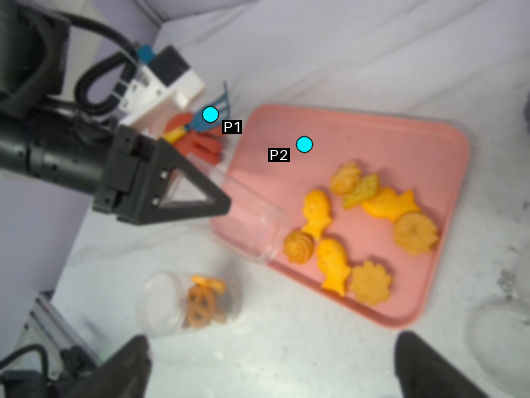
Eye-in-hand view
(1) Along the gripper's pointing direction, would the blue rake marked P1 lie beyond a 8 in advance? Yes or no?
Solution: Yes
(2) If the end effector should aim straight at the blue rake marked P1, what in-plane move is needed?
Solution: Left: 4.6 in / up: 0.4 in
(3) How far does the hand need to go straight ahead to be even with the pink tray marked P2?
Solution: 12.3 in
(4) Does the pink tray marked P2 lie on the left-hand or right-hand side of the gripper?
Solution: Right
